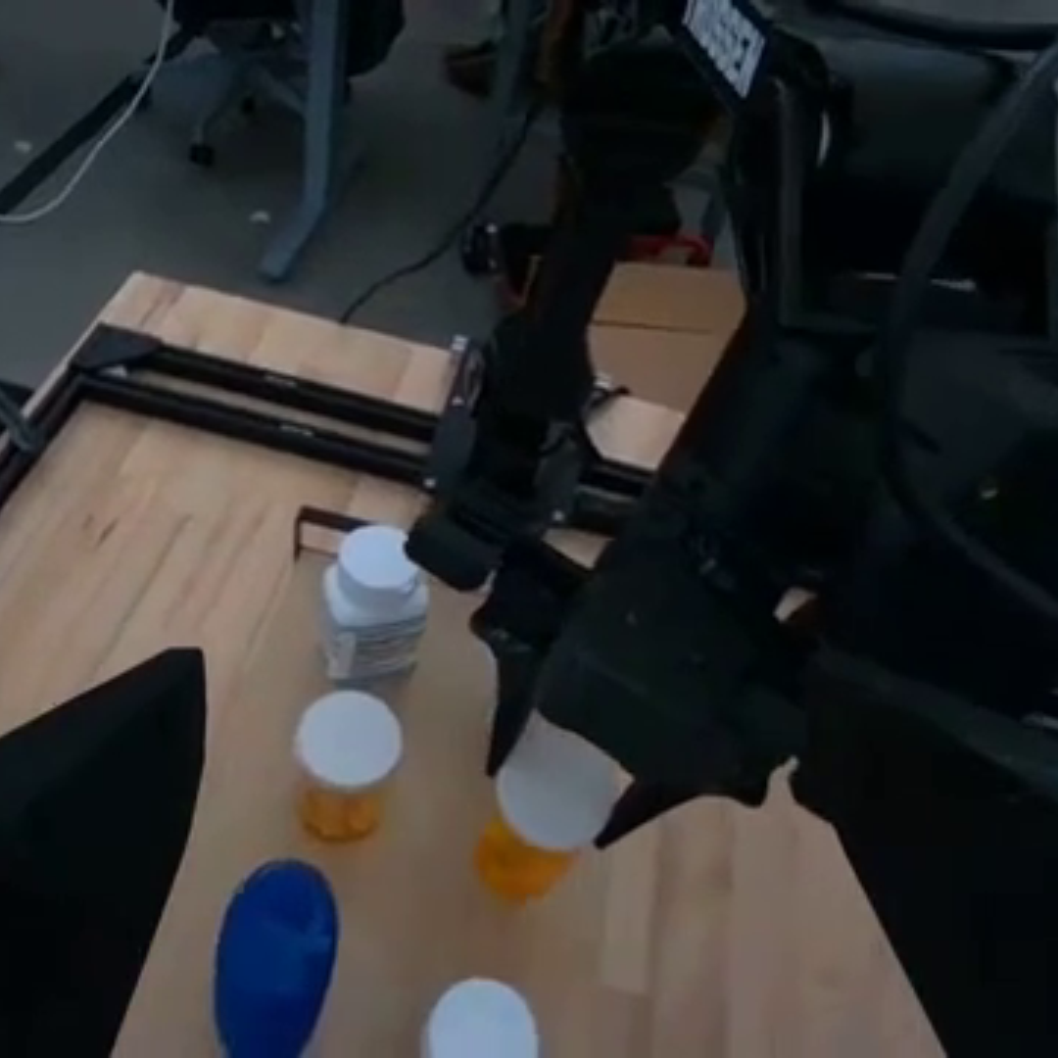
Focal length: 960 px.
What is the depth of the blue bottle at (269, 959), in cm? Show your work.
Physical size ≈ 4.0 cm
Endpoints: (216, 959), (333, 959)
Size in pixels = 333 - 216 = 117 px
Distance from the camera = focal length * physical size / size in pixels = 960 * 4.0 / 117 = 32.8 cm
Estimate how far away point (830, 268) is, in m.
0.25
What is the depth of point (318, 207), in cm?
264.7
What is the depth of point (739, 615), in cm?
27.5
